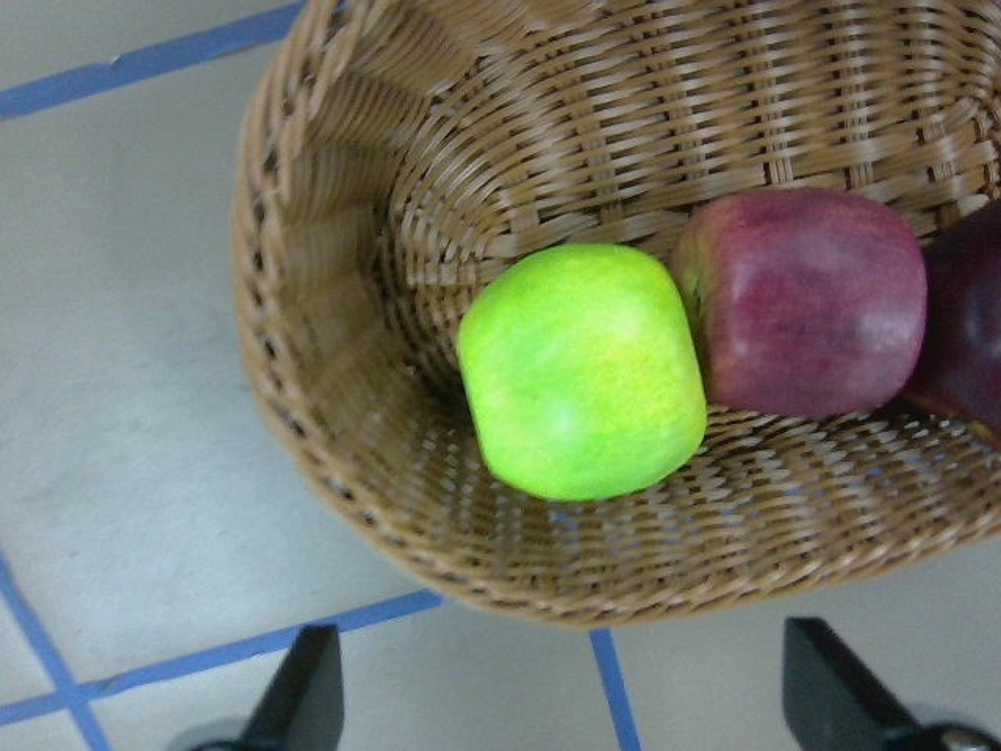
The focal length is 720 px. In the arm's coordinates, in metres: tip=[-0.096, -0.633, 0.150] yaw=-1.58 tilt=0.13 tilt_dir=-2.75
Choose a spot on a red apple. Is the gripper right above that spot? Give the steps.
Red apple: pixel (806, 305)
Going straight down, the gripper lands at: (528, 504)
Gap right in the image ≈ 0.080 m
Gap up in the image ≈ 0.065 m
Image right, in the arm's axes = (cos(yaw), sin(yaw)) = (cos(-1.58), sin(-1.58)) = (-0.009, -1.000)
Image up, in the arm's axes = (-sin(yaw), cos(yaw)) = (1.000, -0.009)
Move = gap right × image right + gap up × image up = 0.080 × (-0.009, -1.000) + 0.065 × (1.000, -0.009) = (0.064, -0.081) m
Target = tip + move = (-0.096, -0.633) + (0.064, -0.081) = (-0.032, -0.714) m
Length of the move = √(0.064² + (-0.081)²) = 0.103 m
Lined up (within 0.02 m)? 0.103 ≥ 0.02, so no
